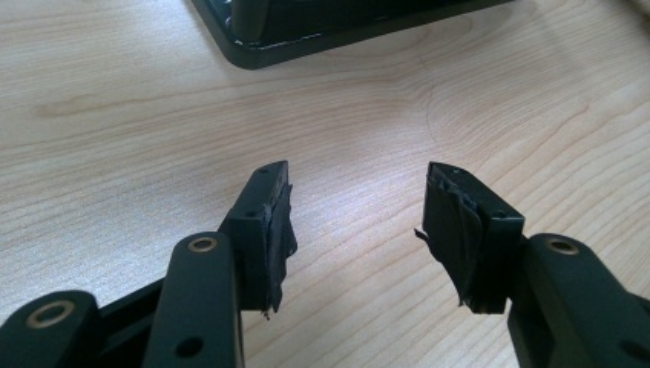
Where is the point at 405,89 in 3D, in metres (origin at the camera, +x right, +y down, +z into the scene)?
(0.045, -0.054, 0.189)

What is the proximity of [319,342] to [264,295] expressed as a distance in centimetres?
5.9

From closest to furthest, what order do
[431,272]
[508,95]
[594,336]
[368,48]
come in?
1. [594,336]
2. [431,272]
3. [368,48]
4. [508,95]

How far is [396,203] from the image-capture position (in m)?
0.16

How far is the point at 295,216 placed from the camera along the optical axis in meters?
0.14

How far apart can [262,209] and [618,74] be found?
1.087 ft

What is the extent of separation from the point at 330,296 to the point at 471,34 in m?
0.20

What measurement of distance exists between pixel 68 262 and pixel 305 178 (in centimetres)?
9.0

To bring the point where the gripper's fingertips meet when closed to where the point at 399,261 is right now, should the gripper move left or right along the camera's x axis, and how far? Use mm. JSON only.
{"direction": "right", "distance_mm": 22}

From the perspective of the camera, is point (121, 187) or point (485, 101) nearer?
point (121, 187)

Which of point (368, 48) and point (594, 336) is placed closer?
point (594, 336)

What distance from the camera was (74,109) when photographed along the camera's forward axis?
130 millimetres

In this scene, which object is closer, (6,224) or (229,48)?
(6,224)

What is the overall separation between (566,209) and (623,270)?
0.143 feet

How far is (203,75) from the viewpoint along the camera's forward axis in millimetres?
153

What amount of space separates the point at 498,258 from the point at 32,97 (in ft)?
0.55

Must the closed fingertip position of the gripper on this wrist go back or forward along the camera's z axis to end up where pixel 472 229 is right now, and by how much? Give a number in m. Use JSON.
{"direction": "back", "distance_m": 0.036}

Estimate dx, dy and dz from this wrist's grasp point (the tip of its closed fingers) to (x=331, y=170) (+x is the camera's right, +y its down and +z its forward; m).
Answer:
(-0.007, -0.008, 0.042)

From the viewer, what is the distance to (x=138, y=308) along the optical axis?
2.55 inches

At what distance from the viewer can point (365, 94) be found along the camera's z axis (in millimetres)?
178

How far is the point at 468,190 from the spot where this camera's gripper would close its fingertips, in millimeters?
39

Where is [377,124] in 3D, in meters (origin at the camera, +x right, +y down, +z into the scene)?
(0.027, -0.031, 0.172)

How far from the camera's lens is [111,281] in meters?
0.11

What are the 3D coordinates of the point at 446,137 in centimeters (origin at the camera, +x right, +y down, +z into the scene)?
(6.7, -2.6, 18.4)

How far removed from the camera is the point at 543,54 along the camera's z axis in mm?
247

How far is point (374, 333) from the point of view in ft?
0.43

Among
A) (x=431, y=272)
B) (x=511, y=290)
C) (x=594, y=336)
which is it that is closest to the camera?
(x=594, y=336)
